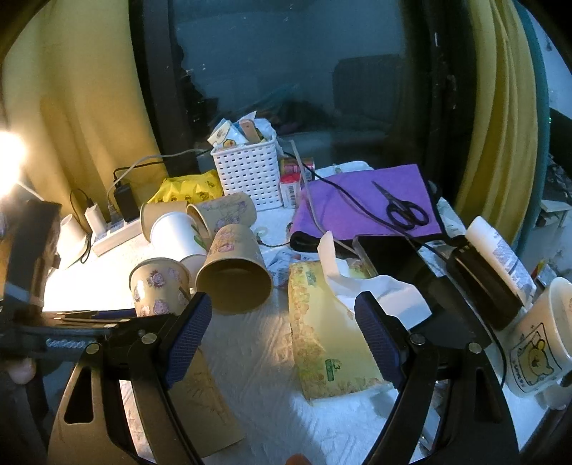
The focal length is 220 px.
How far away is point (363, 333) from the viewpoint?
0.325 feet

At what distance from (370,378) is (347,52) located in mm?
711

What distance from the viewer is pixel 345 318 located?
144mm

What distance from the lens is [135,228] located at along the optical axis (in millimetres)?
356

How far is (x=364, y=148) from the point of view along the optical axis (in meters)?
0.667

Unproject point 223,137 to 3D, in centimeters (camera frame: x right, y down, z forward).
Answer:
(-9.4, -15.5, 31.9)

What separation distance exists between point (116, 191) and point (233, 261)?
29.2cm

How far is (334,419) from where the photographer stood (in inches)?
4.78

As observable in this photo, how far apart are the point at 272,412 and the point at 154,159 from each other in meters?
0.434

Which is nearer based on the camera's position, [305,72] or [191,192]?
[191,192]

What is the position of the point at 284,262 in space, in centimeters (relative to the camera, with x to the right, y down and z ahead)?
(0.2, 3.4, 26.7)

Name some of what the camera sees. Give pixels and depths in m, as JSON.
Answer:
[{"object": "tissue pack", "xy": [328, 340], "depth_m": 0.133}]

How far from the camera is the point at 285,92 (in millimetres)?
457

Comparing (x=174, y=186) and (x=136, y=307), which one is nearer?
(x=136, y=307)

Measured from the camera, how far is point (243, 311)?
215 mm

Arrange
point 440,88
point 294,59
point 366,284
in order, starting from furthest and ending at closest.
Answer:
point 440,88 → point 294,59 → point 366,284

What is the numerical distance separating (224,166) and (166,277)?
7.77 inches

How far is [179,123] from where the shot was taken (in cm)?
37.0
